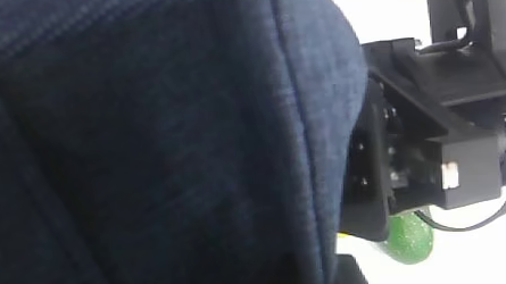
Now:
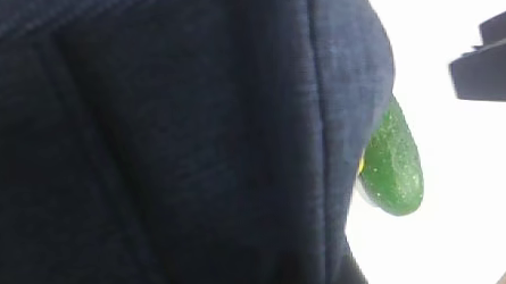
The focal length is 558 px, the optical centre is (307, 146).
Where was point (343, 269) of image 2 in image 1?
on the gripper
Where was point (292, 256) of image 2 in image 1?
on the gripper
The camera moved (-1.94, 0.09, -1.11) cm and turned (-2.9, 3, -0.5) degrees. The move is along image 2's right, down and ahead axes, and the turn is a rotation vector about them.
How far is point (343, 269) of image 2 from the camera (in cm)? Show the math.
In image 1: it moves with the camera, so can't triangulate
Depth ≈ 10.6 cm
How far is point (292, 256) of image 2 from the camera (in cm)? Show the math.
In image 1: it moves with the camera, so can't triangulate
Depth ≈ 10.9 cm
